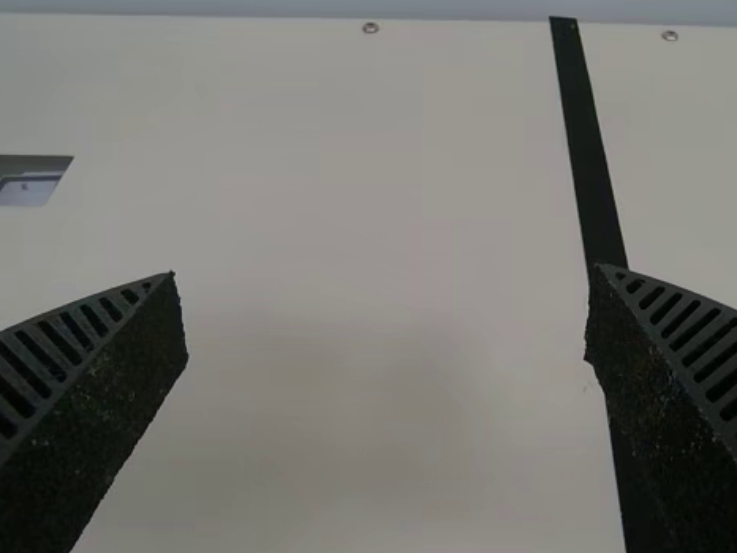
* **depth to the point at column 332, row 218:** 396 millimetres
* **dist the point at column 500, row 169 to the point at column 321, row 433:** 217 millimetres
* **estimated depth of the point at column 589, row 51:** 503 millimetres
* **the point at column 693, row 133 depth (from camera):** 430 millimetres
